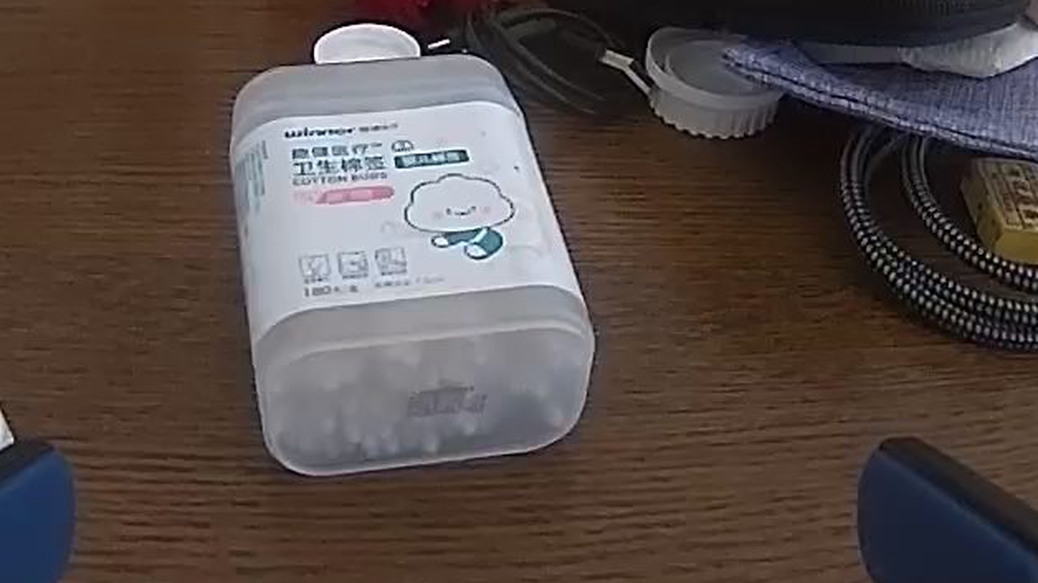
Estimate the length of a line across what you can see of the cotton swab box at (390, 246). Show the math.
True size ≈ 6.2 cm
Endpoints: (241, 266), (559, 224)
Size in pixels = sqrt((559 - 241)^2 + (266 - 224)^2) = 321 px
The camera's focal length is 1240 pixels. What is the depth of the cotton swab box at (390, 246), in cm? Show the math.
Depth = focal length * true size / size in pixels = 1240 * 6.2 / 321 = 24.0 cm
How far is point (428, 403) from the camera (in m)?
0.228
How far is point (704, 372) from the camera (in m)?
0.264
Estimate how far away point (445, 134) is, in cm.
25.7
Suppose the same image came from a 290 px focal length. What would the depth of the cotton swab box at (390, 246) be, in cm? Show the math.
Depth = focal length * true size / size in pixels = 290 * 6.2 / 321 = 5.6 cm
